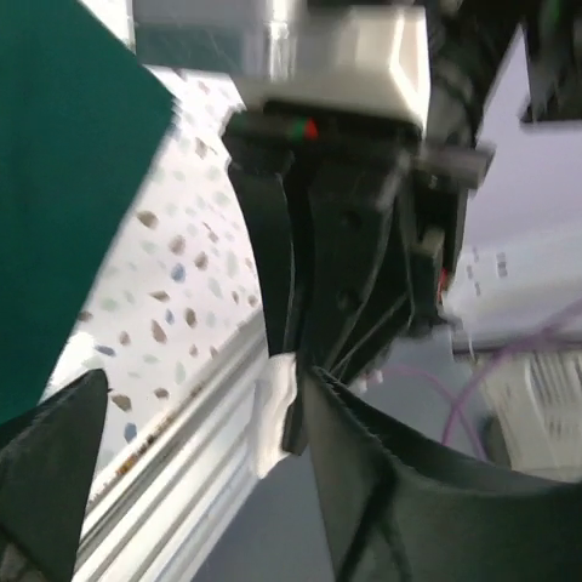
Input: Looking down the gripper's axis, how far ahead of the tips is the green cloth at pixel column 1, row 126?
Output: around 9.3 in
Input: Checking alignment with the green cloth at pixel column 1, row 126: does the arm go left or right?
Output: left
